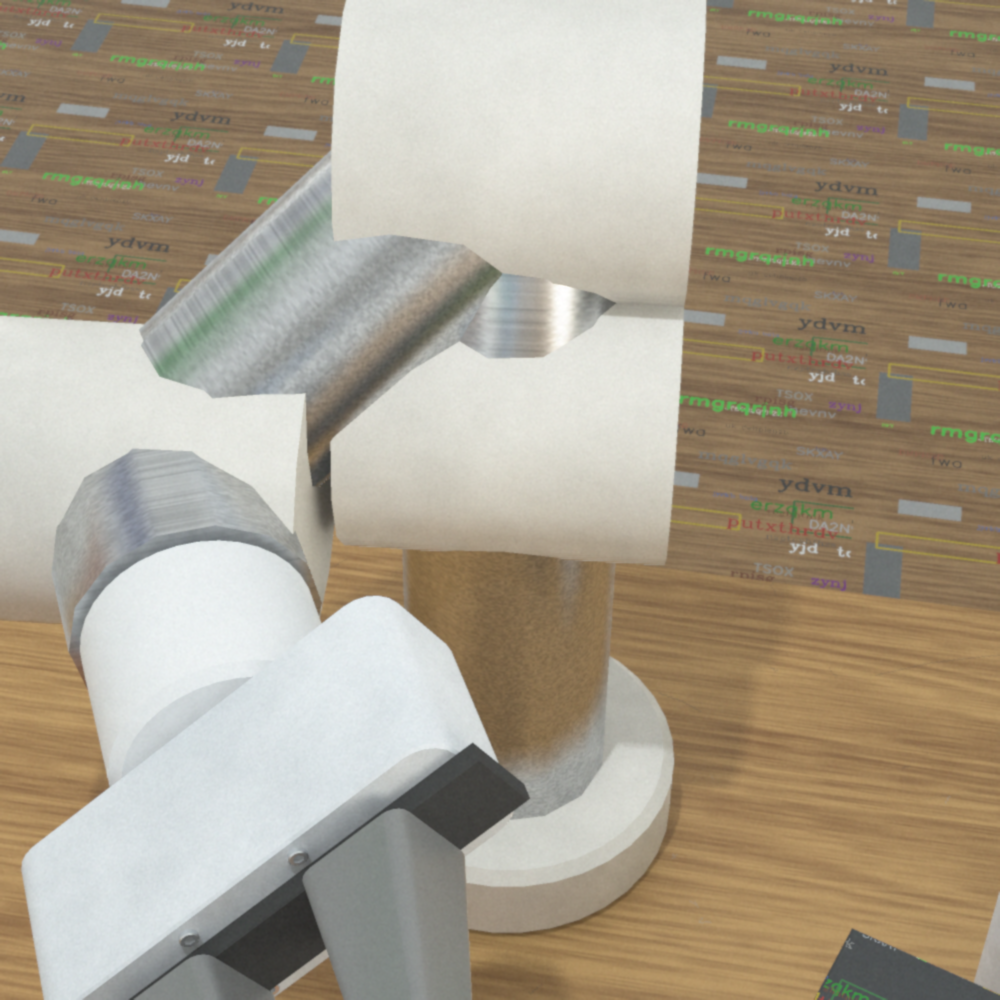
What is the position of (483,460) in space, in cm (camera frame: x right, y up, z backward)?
(-0.5, 1.2, -62.3)

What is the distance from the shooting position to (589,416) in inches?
24.35

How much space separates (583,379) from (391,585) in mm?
282

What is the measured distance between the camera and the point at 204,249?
82.00 inches

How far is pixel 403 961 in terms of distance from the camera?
1.546ft

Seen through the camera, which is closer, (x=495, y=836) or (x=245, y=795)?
(x=245, y=795)

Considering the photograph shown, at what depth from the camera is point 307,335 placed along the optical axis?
0.61m

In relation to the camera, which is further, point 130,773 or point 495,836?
point 495,836

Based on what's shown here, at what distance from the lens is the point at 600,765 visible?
30.21 inches

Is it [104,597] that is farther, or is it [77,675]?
[77,675]

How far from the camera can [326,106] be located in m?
2.27

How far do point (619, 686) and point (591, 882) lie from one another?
8.2 cm

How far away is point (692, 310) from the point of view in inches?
79.55

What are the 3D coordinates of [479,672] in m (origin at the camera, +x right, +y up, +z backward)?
(-0.007, -0.057, -0.700)

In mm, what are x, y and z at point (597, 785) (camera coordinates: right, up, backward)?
(35, -102, -763)

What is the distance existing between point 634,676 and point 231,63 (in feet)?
5.41

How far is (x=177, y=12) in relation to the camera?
240.0 cm

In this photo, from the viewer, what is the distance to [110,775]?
550mm

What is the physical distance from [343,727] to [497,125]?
0.18m

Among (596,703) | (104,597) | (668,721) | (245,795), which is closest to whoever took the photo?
(245,795)

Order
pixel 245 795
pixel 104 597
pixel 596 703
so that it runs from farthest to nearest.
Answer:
1. pixel 596 703
2. pixel 104 597
3. pixel 245 795

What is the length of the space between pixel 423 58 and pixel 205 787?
8.19 inches

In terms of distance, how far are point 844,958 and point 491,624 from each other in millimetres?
181
